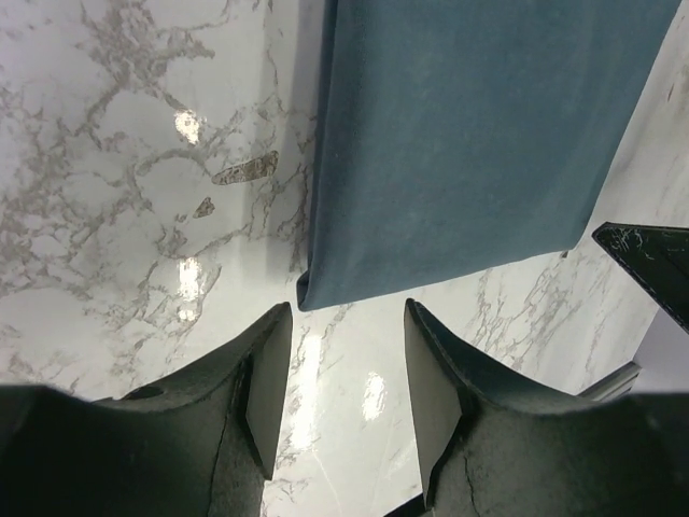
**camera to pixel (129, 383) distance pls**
16.6 centimeters

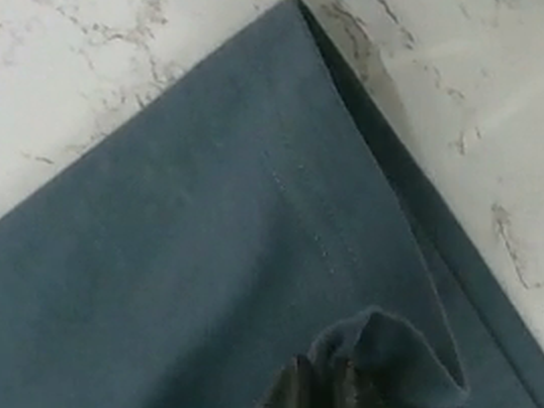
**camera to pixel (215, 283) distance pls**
20.1 centimeters

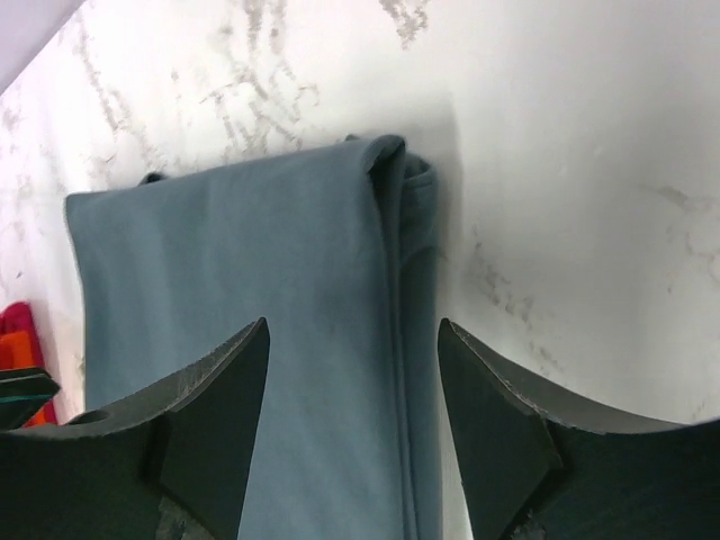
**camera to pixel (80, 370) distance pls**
35.9 centimeters

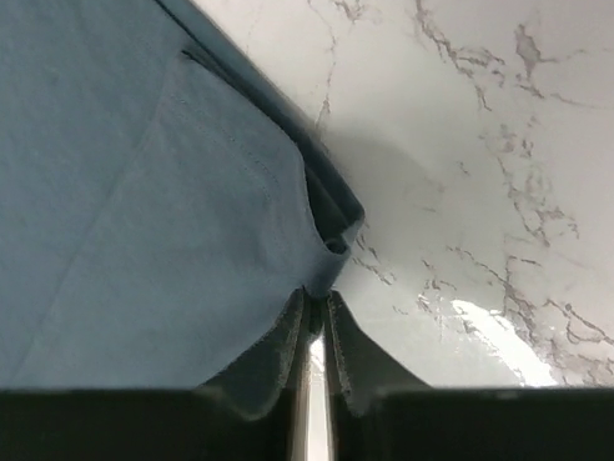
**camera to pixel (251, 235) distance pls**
18.7 centimeters

